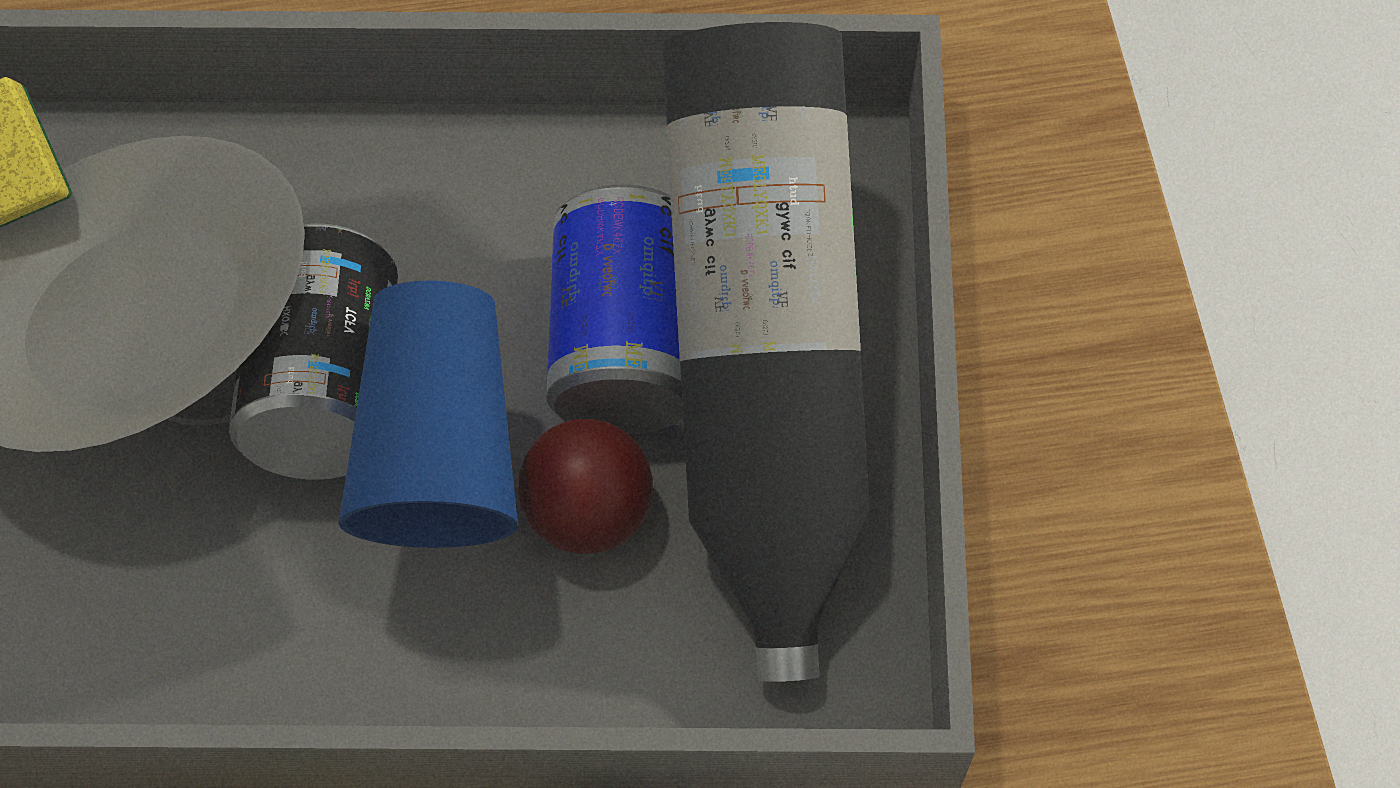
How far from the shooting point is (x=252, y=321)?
106.0 centimetres

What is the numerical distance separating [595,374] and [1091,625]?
0.276 meters

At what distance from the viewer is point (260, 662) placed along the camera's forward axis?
42.47 inches

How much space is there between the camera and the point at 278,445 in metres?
1.064

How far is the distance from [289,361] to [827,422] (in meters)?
0.258

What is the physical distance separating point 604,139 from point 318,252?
19.8 cm

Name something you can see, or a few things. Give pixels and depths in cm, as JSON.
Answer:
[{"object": "bottle", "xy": [768, 321], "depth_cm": 102.3}, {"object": "can", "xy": [614, 310], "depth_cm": 107.9}]

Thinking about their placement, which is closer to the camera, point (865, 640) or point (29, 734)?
point (29, 734)

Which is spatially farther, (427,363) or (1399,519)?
(1399,519)

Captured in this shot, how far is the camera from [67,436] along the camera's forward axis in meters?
1.038

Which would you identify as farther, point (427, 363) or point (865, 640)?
point (865, 640)

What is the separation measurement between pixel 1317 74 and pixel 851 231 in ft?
3.834

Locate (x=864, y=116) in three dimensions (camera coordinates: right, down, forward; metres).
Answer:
(0.091, -0.154, 1.214)

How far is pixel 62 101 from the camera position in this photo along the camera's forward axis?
121.9 cm

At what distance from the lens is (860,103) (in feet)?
3.986

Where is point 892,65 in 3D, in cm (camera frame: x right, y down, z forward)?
(10.4, -17.7, 118.1)

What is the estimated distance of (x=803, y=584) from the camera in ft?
3.404

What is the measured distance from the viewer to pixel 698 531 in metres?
1.052
